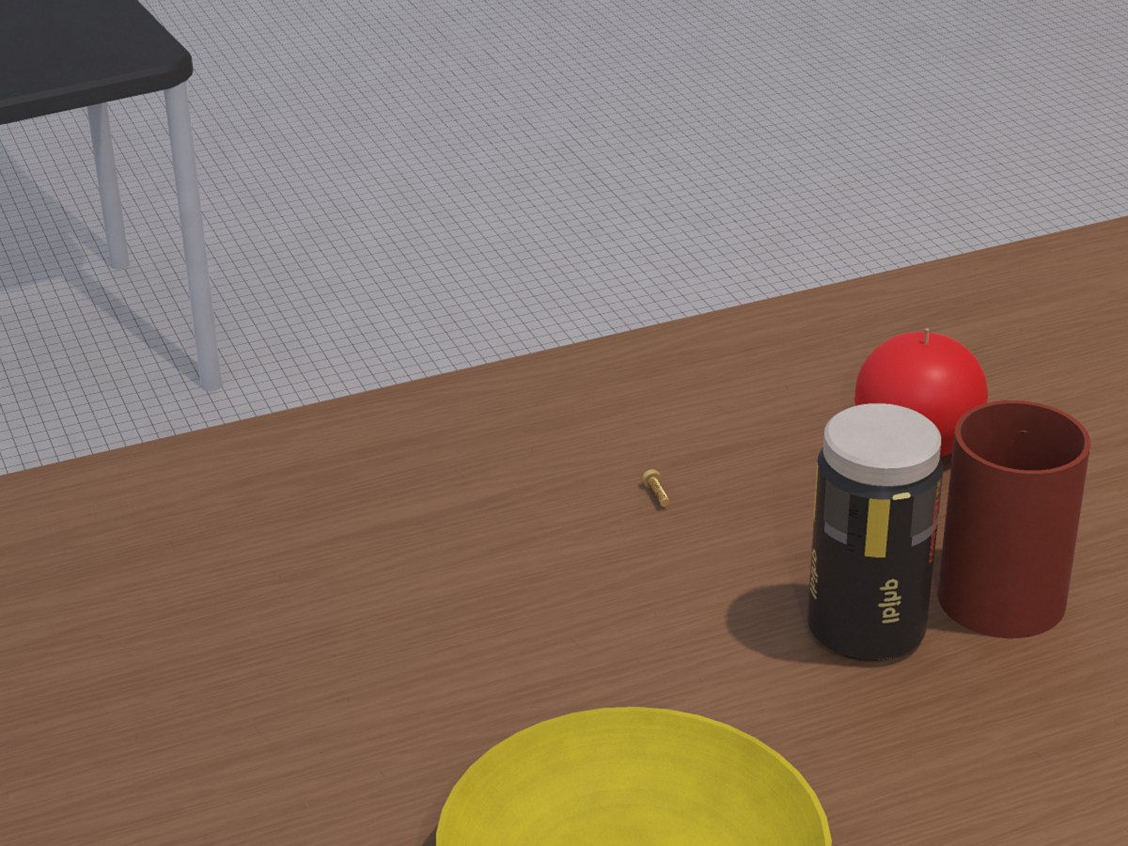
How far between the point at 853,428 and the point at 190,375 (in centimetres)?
178.6

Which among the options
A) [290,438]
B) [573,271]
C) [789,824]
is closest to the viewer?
[789,824]

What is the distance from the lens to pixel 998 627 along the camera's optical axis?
3.830 feet

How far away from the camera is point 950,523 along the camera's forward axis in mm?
1163

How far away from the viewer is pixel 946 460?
4.331 feet

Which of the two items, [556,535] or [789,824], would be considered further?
[556,535]

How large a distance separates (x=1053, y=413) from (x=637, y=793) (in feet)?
1.052

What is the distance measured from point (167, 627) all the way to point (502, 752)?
24.5 centimetres

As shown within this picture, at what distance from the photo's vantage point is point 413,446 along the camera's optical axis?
134.1 cm

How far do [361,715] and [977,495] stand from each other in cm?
35.2

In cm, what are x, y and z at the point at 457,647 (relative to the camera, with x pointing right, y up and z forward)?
(-6.0, -12.5, 117.0)

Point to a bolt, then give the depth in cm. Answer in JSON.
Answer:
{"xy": [653, 483], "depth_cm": 128.8}

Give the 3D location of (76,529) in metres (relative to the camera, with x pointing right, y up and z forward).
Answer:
(-0.295, -0.065, 1.269)

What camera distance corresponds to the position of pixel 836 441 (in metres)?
1.099

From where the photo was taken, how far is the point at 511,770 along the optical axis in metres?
1.048

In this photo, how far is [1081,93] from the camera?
3.491 metres

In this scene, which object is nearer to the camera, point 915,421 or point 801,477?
point 915,421

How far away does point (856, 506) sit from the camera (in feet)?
3.595

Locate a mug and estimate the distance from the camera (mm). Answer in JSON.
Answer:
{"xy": [1012, 518], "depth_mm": 1127}
